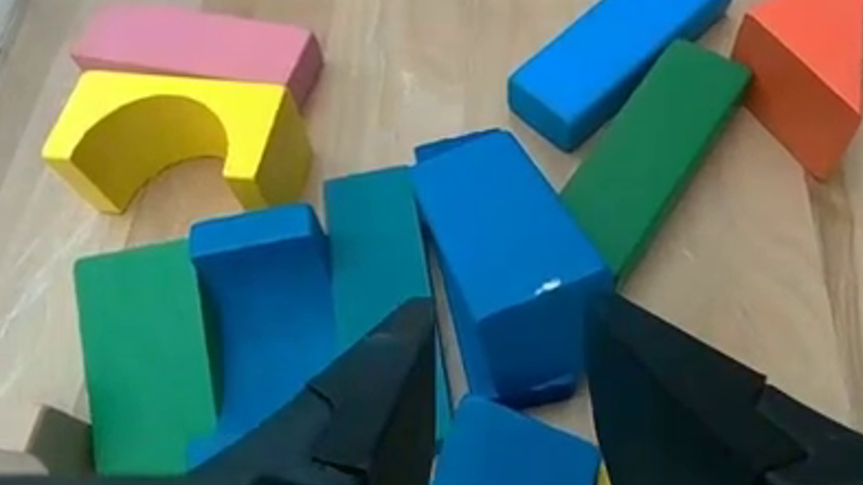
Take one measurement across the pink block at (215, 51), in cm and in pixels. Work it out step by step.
Real size ≈ 7.6 cm
Endpoints: (85, 30), (321, 68)
Size in pixels = sqrt((321 - 85)^2 + (68 - 30)^2) = 239 px
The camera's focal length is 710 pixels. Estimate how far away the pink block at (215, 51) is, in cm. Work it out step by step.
Distance = focal length * real size / size in pixels = 710 * 7.6 / 239 = 22.6 cm
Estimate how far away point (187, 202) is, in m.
0.202
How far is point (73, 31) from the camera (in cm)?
24.0
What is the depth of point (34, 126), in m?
0.221
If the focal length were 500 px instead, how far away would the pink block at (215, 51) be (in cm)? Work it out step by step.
Distance = focal length * real size / size in pixels = 500 * 7.6 / 239 = 15.9 cm
